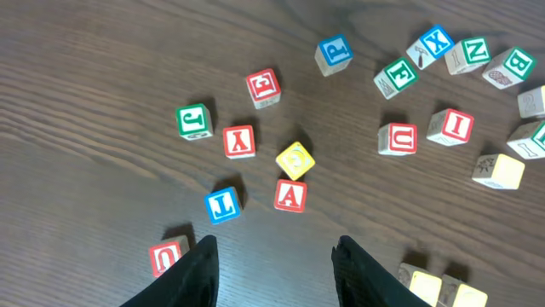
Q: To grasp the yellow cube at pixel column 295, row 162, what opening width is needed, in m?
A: Maybe 0.031 m.
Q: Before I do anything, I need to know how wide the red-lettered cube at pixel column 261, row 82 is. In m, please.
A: I'd put it at 0.031 m.
